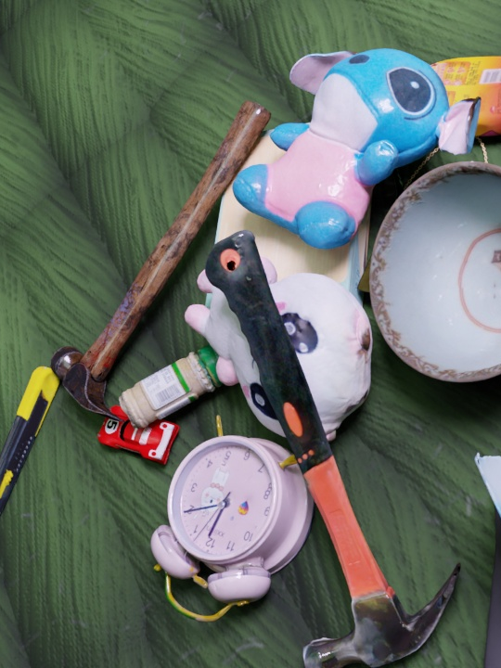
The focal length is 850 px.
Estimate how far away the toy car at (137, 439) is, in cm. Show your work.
Edges: (103, 421), (172, 444)
Real size ≈ 6.8 cm
Size in the image = √((172 - 103)² + (444 - 421)²) = 73 px
Depth = focal length × real size / size in the image = 850 × 6.8 / 73 = 79.2 cm
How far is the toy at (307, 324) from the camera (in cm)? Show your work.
Edges: (185, 320), (369, 322)
Real size ≈ 15.2 cm
Size in the image = √((369 - 185)² + (322 - 320)²) = 184 px
Depth = focal length × real size / size in the image = 850 × 15.2 / 184 = 70.2 cm
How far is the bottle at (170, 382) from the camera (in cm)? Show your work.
Edges: (122, 411), (218, 358)
Real size ≈ 9.8 cm
Size in the image = √((218 - 122)² + (411 - 358)²) = 110 px
Depth = focal length × real size / size in the image = 850 × 9.8 / 110 = 75.7 cm
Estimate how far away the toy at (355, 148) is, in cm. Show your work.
Edges: (409, 54), (311, 246)
Real size ≈ 18.0 cm
Size in the image = √((409 - 311)² + (246 - 54)²) = 216 px
Depth = focal length × real size / size in the image = 850 × 18.0 / 216 = 70.8 cm
